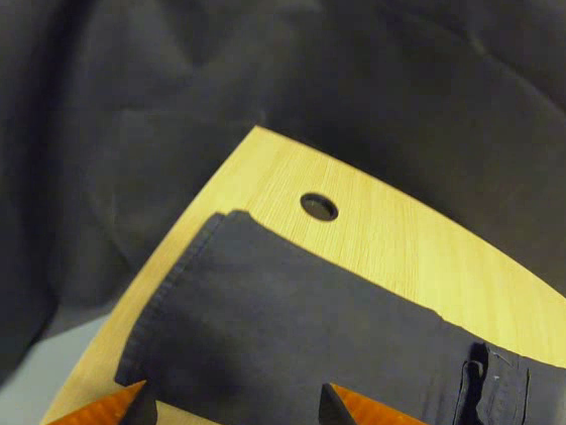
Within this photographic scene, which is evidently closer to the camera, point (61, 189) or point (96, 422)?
point (96, 422)

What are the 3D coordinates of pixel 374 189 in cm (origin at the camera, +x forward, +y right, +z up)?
(54.5, 16.0, 4.9)

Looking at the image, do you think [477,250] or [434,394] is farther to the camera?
[477,250]

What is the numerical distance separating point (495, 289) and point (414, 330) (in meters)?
0.27

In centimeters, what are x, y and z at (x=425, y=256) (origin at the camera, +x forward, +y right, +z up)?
(46.1, 22.2, -7.0)

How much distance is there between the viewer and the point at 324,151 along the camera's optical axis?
0.58m

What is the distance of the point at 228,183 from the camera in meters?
0.42

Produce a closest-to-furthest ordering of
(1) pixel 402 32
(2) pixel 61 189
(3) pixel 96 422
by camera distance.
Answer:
(3) pixel 96 422 → (1) pixel 402 32 → (2) pixel 61 189

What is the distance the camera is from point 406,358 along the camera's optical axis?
312 millimetres

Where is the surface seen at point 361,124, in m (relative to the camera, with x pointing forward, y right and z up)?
(0.522, 0.136, 0.171)

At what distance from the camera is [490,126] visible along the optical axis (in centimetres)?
42.2

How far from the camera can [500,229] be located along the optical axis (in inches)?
21.14

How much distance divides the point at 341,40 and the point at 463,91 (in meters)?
0.20

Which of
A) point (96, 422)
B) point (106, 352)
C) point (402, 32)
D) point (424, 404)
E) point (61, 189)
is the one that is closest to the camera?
point (96, 422)

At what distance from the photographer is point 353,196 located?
1.654 ft

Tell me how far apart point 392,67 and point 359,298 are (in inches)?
15.25

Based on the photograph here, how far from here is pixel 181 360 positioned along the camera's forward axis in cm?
22.7

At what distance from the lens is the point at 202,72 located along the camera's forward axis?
0.52 meters

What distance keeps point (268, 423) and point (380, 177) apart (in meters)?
0.49

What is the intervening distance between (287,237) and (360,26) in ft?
1.26

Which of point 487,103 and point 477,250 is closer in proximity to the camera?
point 487,103

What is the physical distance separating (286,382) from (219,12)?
58.8 cm

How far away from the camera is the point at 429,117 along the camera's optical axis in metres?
0.47
